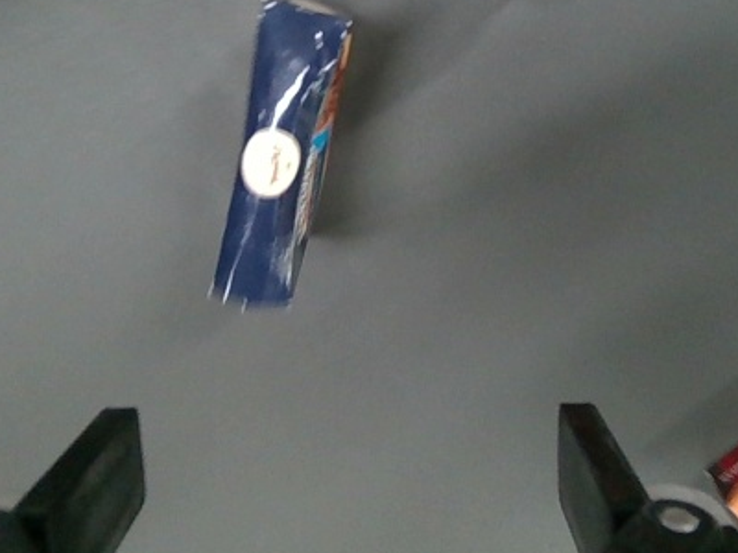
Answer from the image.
[INFO] forward gap from the fingertips along the gripper's axis to the cookie box at x=286, y=152 (mm): 141
[INFO] sideways alignment to the cookie box at x=286, y=152 (mm; count left as positive): +32
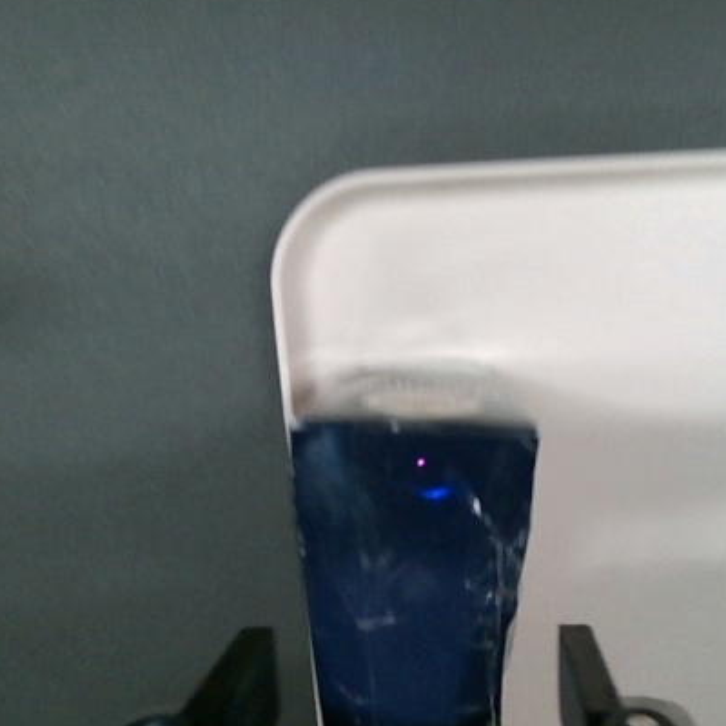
[INFO] sideways alignment to the cookie box at x=412, y=572 (mm; positive means left): -2
